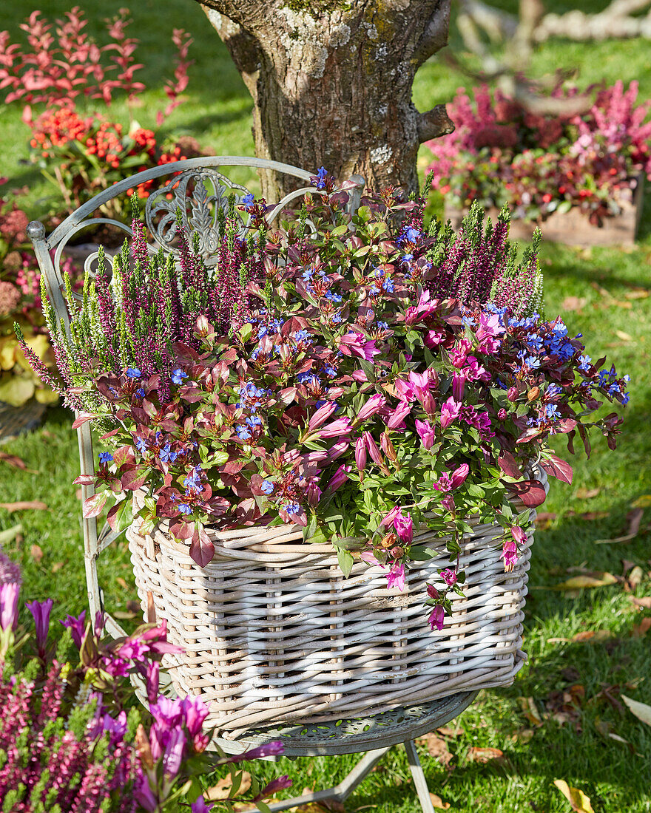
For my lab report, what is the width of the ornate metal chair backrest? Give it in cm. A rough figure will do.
Somewhere near 32 cm.
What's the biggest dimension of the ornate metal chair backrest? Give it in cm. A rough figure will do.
47 cm, roughly.
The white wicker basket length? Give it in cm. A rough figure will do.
About 33 cm, I think.
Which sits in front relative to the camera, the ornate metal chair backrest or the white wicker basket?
The white wicker basket is the nearer one.
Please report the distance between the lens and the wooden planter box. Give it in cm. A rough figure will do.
263 cm or so.
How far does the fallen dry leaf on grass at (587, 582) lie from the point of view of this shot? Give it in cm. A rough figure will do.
158 cm from the camera.
